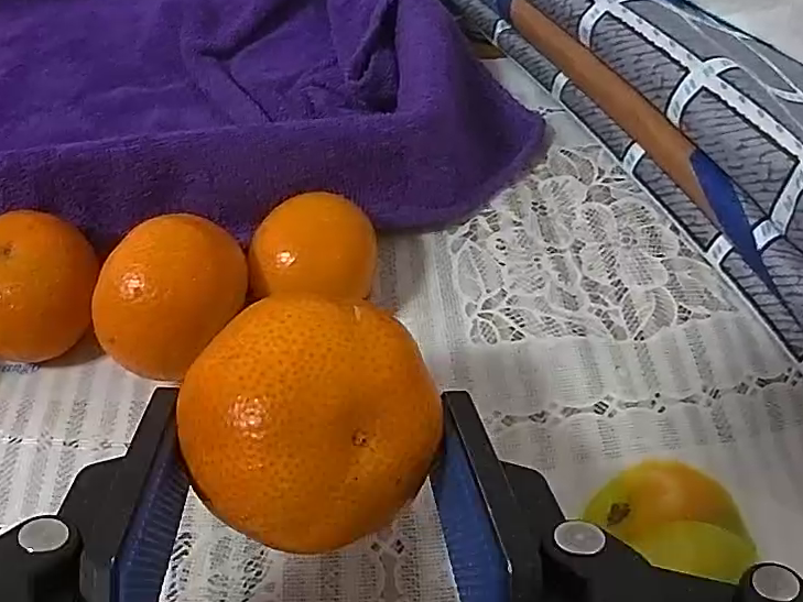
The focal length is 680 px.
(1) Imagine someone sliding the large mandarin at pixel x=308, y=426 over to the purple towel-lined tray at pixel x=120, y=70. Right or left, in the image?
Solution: left
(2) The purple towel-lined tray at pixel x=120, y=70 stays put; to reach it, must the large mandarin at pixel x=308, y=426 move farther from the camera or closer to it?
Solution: farther
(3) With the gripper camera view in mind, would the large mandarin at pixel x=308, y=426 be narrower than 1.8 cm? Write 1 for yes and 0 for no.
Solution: 0
